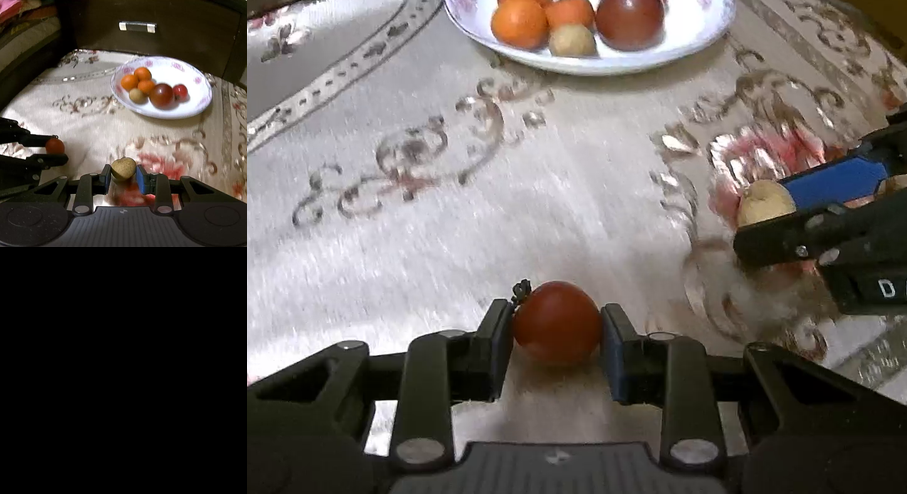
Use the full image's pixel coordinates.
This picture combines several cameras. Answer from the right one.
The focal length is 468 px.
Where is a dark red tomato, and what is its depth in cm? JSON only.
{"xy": [631, 15], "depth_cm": 23.9}
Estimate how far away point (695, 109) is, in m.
0.242
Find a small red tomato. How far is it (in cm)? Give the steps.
Pixel: (558, 322)
Opposite edges: (527, 294), (592, 357)
Size in pixels = √((592 − 527)² + (357 − 294)²) = 91 px
Real size ≈ 2.9 cm
Depth = focal length × real size ÷ size in pixels = 468 × 2.9 ÷ 91 = 14.9 cm
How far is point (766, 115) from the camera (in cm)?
23.8
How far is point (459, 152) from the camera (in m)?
0.226
